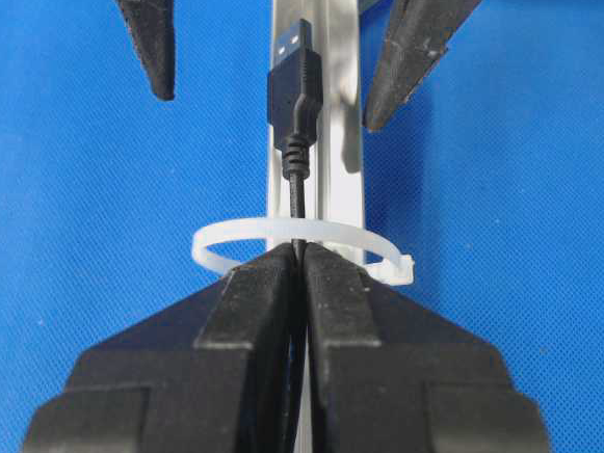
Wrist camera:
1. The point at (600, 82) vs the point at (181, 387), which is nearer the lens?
The point at (181, 387)
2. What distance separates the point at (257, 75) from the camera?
Approximately 25.3 centimeters
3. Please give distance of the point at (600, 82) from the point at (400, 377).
Approximately 21.5 centimeters
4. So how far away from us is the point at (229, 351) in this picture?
Approximately 8.1 centimeters
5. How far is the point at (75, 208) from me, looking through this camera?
Approximately 23.2 centimeters
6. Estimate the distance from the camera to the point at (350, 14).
Approximately 23.1 centimeters
